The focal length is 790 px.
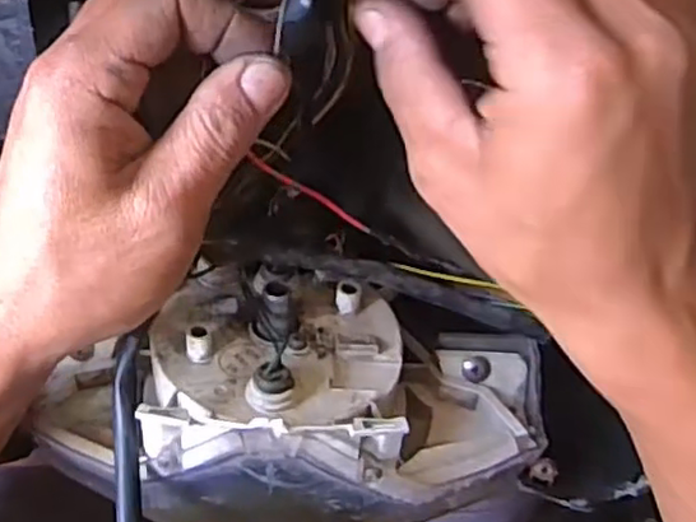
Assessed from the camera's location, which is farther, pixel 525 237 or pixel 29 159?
pixel 525 237

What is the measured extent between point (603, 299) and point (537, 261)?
0.025 m

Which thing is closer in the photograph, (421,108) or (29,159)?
(29,159)

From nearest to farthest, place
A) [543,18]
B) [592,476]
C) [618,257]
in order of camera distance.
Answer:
[543,18], [618,257], [592,476]

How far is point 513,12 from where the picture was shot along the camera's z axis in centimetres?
22.3

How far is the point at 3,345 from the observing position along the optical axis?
231 mm

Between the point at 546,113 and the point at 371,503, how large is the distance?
14.0cm

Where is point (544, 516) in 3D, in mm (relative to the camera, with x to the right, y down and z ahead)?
(187, 248, 804)

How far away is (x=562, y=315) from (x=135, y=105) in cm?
14.9

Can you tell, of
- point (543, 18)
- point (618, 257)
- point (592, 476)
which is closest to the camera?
point (543, 18)

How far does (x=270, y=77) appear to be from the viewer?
243 millimetres

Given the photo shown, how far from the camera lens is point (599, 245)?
9.56 inches

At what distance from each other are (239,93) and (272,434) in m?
0.104

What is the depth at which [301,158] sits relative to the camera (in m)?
0.395

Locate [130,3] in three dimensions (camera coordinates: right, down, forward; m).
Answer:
(-0.063, -0.075, 0.225)

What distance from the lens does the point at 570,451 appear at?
377 millimetres

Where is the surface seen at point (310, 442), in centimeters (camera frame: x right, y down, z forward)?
(-1.2, 5.4, 23.6)

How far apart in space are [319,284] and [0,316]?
0.153 metres

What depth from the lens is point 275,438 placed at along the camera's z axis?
234 millimetres

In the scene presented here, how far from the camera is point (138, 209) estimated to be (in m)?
0.225

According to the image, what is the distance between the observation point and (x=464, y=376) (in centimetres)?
34.4

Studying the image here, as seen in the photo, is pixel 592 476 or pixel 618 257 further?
pixel 592 476

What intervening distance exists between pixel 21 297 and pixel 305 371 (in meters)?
0.120
